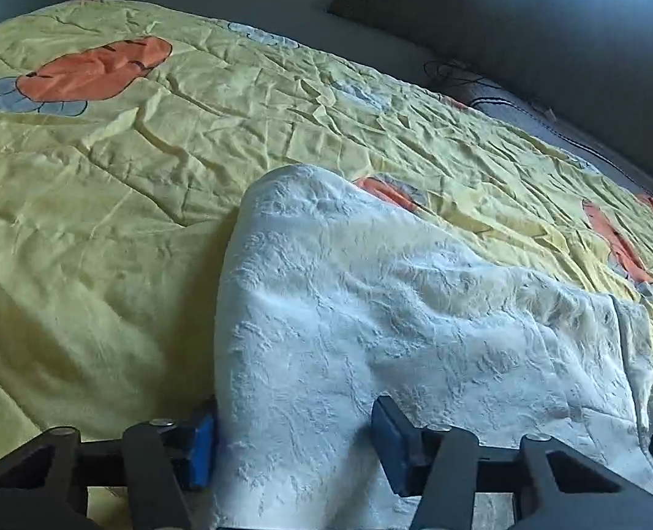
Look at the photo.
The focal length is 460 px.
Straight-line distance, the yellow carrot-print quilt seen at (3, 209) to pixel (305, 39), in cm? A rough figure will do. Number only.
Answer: 126
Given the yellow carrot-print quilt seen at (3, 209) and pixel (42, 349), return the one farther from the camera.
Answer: yellow carrot-print quilt seen at (3, 209)
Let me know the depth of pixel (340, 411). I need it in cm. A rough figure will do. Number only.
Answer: 15
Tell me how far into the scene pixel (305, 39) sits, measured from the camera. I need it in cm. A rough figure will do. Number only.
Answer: 126
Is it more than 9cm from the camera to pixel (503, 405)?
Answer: yes
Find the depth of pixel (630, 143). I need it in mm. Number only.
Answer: 1385
